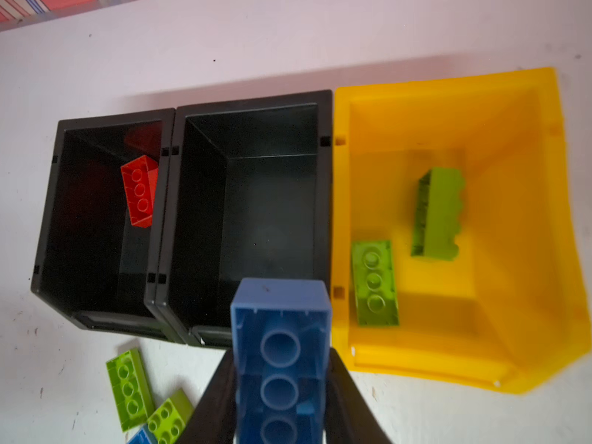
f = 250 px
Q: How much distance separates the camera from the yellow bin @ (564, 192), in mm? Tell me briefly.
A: From the lens, the yellow bin @ (564, 192) is about 141 millimeters away.
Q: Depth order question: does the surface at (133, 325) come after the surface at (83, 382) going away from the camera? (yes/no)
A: No
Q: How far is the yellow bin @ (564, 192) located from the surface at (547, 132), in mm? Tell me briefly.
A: distance from the yellow bin @ (564, 192) to the surface at (547, 132) is roughly 31 millimeters
